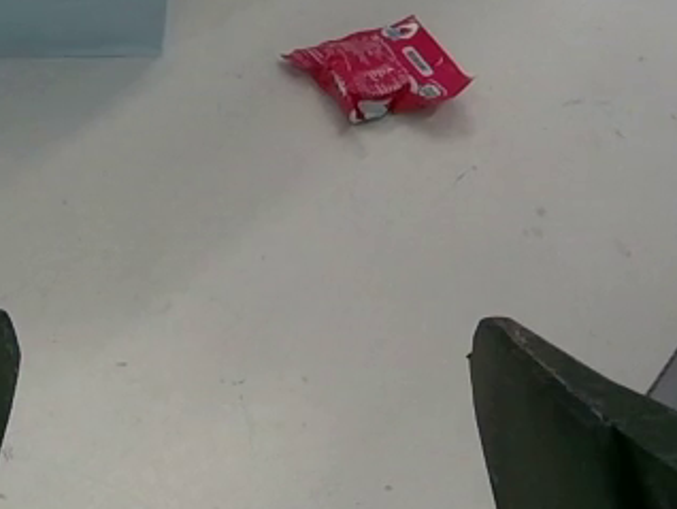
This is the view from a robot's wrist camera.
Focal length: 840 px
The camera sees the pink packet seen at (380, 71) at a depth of 523 mm.
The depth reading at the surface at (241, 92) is 509 mm.
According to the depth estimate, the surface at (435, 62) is 538 mm from the camera.
